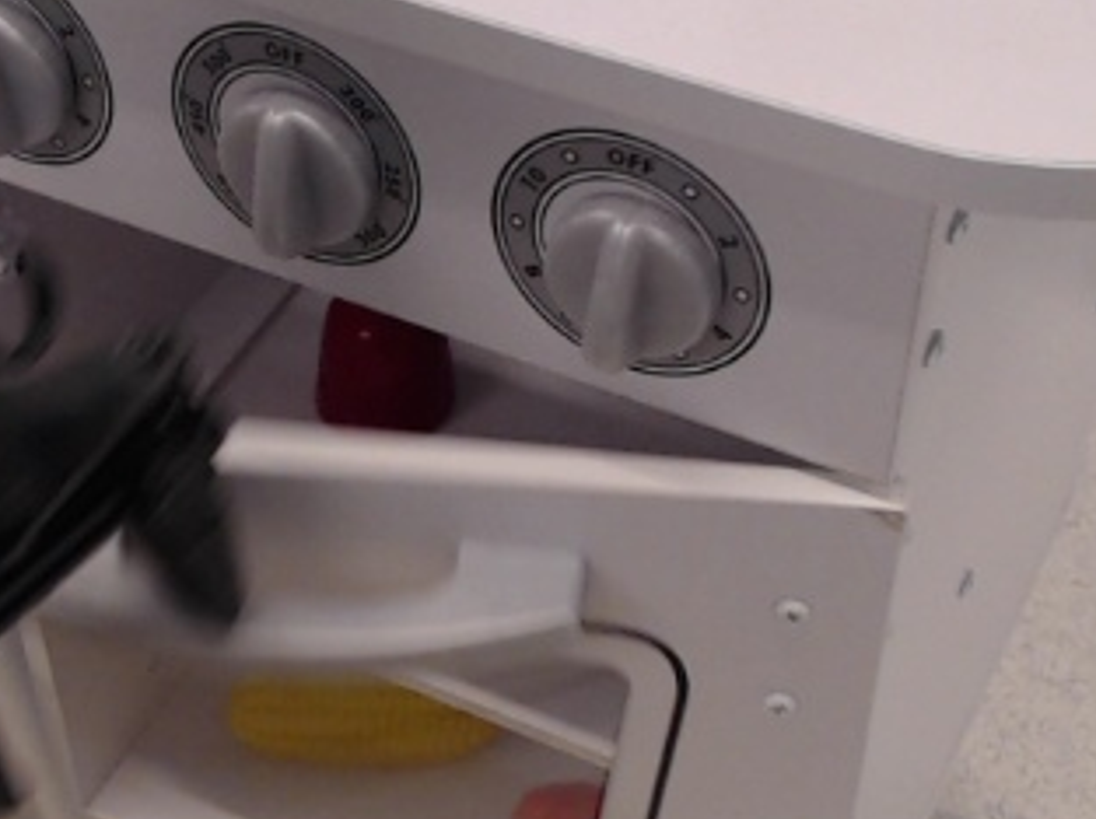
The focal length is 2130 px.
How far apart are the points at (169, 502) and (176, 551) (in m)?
0.014
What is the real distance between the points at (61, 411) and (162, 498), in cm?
2.6
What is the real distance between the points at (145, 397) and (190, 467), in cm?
1.8
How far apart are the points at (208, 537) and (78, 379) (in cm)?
4.3
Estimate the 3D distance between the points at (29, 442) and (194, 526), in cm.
3.9
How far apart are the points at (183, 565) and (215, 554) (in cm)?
0.9
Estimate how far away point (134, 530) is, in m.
0.442
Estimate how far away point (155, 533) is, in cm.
42.6
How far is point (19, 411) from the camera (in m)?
0.411
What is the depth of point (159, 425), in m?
0.416
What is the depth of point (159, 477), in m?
0.413
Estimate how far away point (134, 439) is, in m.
0.415
